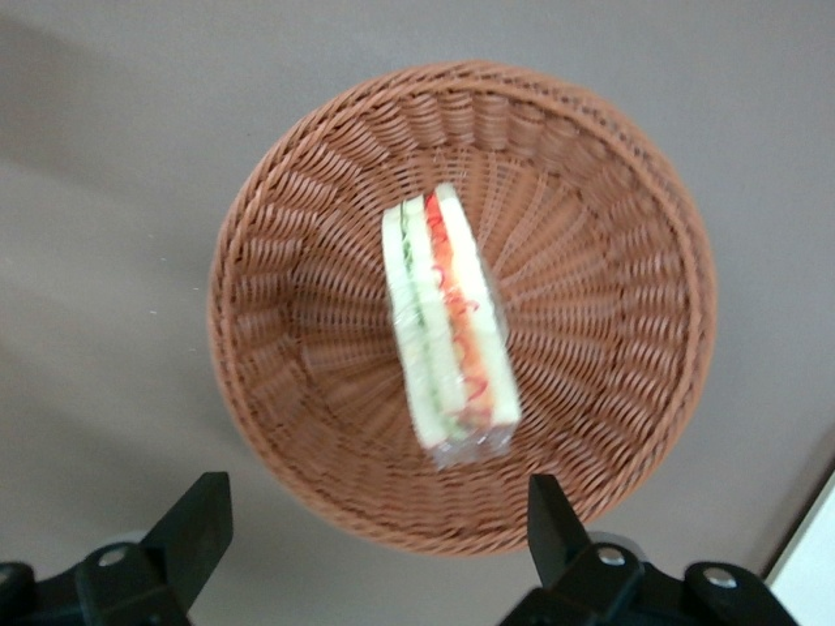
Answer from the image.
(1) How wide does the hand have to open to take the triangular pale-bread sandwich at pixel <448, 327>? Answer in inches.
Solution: 2.0
